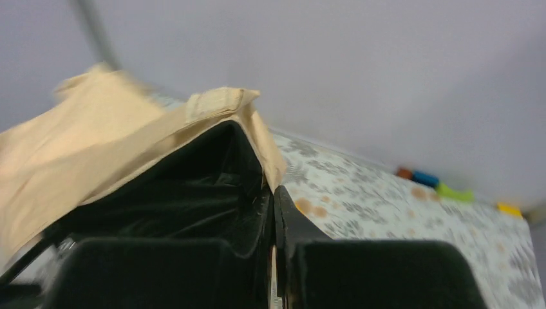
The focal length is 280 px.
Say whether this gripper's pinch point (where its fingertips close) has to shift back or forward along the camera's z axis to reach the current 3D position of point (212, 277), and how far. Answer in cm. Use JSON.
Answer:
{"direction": "back", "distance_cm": 11.5}

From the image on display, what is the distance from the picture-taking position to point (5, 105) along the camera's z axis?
2.015ft

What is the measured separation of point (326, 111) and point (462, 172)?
357 mm

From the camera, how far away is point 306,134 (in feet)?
2.49

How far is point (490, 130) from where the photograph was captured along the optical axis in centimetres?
55.7

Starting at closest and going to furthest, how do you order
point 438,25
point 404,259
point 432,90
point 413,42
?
point 404,259, point 438,25, point 413,42, point 432,90

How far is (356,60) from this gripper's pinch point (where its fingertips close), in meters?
0.48

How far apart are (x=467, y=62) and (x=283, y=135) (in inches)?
17.21

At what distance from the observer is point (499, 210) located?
663 millimetres

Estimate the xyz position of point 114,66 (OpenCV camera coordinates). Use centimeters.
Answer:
(-48.5, -27.4, 83.0)

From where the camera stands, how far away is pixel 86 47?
74.5 cm

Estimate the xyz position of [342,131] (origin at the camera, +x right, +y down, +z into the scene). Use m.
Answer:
(0.168, -0.066, 0.703)

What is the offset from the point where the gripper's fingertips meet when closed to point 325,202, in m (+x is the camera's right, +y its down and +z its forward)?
(0.115, 0.085, 0.492)

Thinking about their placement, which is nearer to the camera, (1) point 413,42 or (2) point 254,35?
(1) point 413,42

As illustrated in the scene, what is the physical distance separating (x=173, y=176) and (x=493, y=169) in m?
0.72

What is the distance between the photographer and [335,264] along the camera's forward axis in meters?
0.03

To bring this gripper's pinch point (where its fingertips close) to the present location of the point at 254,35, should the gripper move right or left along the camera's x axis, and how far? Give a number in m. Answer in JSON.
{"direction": "left", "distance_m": 0.046}

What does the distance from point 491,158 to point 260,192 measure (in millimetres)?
674

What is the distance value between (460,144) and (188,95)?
2.339ft

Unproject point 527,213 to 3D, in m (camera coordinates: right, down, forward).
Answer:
(0.606, 0.134, 0.662)

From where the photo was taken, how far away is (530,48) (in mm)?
436

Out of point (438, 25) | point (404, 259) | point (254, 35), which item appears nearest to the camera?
point (404, 259)

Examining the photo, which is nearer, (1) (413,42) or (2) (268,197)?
(2) (268,197)

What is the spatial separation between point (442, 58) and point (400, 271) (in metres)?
0.57

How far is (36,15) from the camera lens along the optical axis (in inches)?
24.10

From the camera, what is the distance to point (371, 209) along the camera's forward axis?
639mm

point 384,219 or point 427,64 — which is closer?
point 427,64
